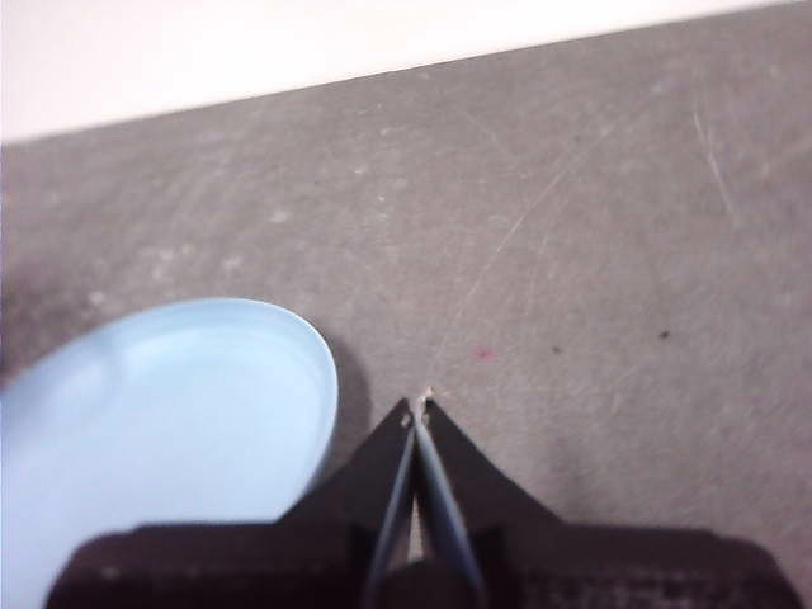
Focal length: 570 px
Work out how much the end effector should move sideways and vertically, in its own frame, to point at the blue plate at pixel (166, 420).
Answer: left 131 mm and down 95 mm
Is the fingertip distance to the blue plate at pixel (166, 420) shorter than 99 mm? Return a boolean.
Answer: false
